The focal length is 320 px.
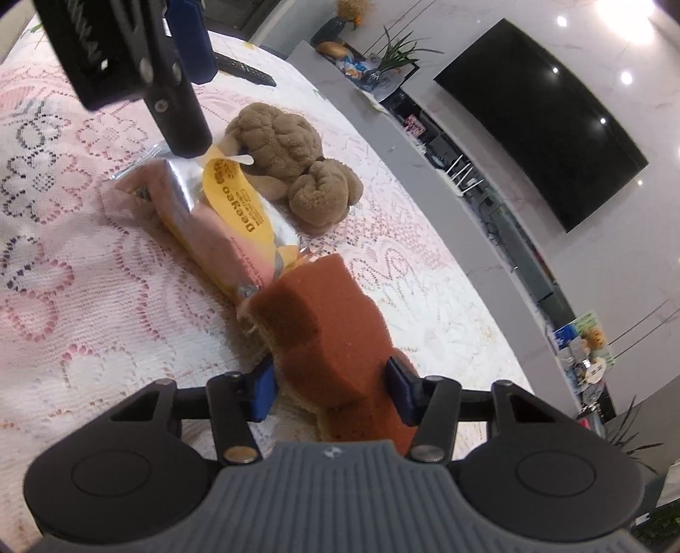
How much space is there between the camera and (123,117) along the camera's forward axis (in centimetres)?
17.5

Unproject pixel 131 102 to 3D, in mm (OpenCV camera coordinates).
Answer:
(-169, -154, 190)

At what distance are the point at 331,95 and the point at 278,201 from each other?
2.07 meters

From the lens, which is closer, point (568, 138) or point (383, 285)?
point (383, 285)

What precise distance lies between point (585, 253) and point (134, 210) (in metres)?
1.91

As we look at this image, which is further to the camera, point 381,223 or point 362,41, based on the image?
point 362,41

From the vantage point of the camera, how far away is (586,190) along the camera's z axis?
121.8cm

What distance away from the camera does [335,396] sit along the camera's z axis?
11.1 centimetres

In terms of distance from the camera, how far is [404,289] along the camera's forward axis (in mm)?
288

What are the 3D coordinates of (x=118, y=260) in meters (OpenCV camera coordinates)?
(-0.102, -0.013, 0.123)

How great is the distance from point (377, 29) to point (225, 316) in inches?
103.06

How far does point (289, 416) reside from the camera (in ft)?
0.46

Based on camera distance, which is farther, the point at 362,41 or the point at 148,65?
the point at 362,41

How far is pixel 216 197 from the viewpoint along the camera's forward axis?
0.14 meters

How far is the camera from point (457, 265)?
45.4cm

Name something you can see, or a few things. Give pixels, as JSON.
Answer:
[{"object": "sponge", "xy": [336, 336]}]

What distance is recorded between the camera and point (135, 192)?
144mm

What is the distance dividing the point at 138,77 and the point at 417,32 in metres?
2.44
